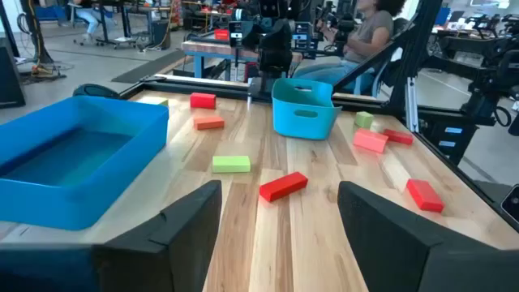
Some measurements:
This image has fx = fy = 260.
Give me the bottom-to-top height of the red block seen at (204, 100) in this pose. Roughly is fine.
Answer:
3 centimeters.
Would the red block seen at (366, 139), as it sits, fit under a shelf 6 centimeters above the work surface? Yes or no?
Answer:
Yes.
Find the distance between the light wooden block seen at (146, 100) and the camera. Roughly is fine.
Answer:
67 centimeters.
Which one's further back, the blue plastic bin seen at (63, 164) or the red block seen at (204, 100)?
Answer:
The red block.
